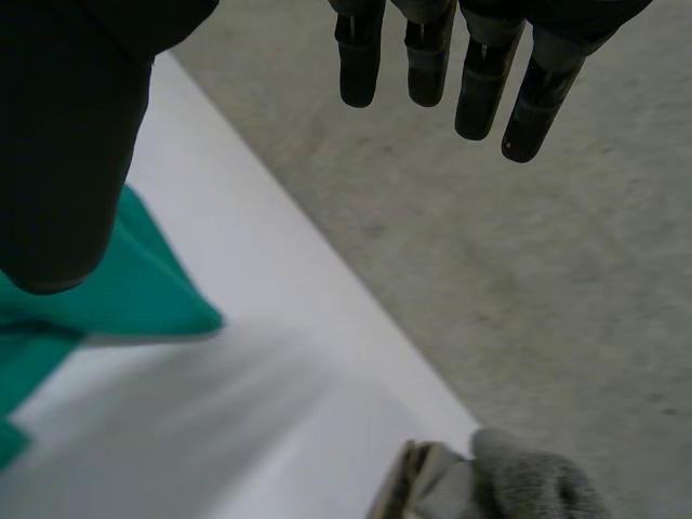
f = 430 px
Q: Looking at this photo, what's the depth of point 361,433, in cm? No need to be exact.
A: Point 361,433 sits about 38 cm away.
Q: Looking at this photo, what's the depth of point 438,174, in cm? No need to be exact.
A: Point 438,174 sits about 62 cm away.
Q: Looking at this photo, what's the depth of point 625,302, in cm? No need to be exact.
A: Point 625,302 sits about 55 cm away.
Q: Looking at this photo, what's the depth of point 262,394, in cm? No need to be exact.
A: Point 262,394 sits about 32 cm away.
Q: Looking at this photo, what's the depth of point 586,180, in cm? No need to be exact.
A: Point 586,180 sits about 55 cm away.
